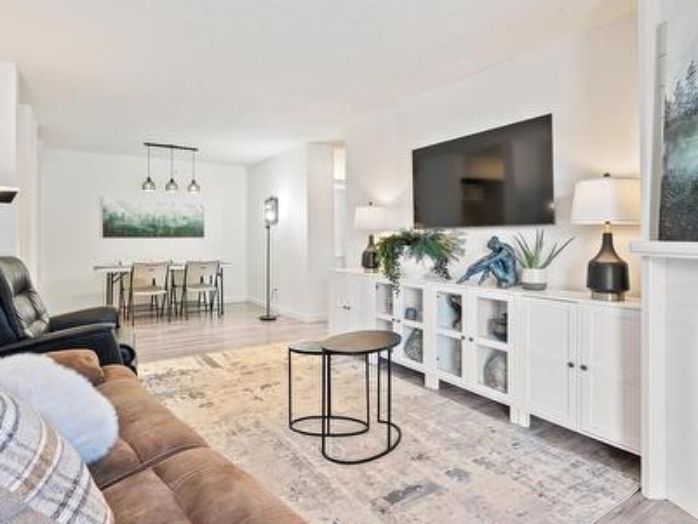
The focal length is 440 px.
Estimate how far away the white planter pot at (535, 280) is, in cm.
268.0
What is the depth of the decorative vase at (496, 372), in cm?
271.7
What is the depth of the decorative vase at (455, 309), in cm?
306.6
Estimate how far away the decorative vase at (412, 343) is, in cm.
335.4
